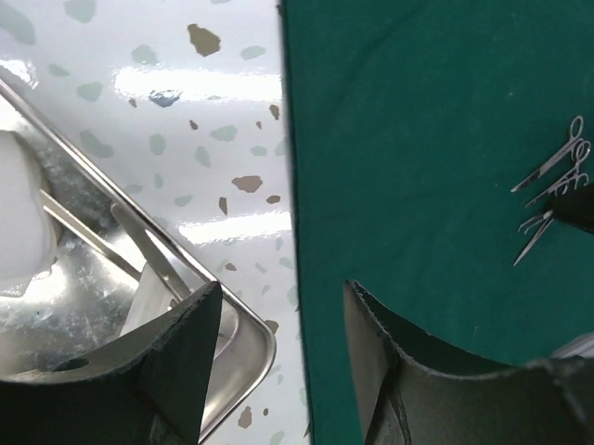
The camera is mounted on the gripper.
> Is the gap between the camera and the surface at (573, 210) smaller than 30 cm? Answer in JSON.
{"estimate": false}
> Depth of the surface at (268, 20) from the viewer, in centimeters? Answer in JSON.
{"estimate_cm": 22.1}
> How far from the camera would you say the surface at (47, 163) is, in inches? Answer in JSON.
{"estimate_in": 7.3}
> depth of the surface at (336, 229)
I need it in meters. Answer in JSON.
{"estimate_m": 0.284}
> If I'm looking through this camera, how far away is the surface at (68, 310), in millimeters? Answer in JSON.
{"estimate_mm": 205}
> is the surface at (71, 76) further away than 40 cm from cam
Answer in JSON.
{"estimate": false}
